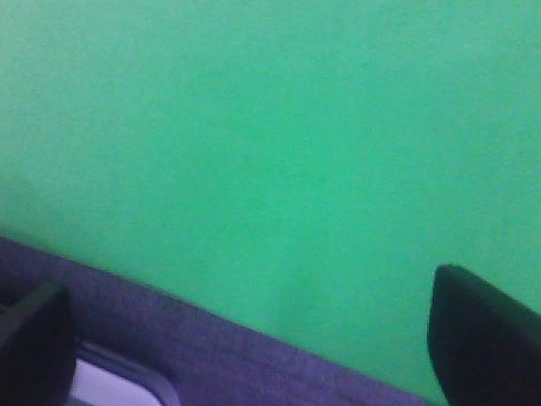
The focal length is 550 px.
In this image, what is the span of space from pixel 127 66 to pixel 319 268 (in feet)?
0.543

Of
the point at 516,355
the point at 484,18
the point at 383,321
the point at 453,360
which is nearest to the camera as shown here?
the point at 516,355

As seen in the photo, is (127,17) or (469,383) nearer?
(469,383)

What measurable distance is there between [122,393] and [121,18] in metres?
0.483

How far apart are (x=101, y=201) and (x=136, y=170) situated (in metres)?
0.027

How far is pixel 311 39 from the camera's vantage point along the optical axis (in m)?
0.336

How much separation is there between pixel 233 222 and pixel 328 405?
704 millimetres

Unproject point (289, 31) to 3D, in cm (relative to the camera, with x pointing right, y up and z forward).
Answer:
(1.2, 10.5, 33.6)

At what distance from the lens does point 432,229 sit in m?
0.324

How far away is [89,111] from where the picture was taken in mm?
324

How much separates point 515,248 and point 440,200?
48mm

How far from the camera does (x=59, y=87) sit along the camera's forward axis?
0.325 metres

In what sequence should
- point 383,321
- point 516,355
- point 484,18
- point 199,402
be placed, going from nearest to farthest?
point 516,355, point 383,321, point 484,18, point 199,402

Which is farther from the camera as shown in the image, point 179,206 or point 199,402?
point 199,402

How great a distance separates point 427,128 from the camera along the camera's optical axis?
1.088 ft

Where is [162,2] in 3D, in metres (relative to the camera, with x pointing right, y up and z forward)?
(-0.067, 0.124, 0.335)

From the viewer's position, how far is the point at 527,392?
0.290 ft

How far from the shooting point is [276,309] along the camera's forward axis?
314 mm

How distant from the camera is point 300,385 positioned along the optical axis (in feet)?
3.082

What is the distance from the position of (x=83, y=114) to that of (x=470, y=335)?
0.275 metres

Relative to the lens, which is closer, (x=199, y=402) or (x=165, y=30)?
(x=165, y=30)

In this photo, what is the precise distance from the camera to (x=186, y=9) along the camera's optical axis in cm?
33.5

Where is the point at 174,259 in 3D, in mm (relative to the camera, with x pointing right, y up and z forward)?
(-55, -32, 315)
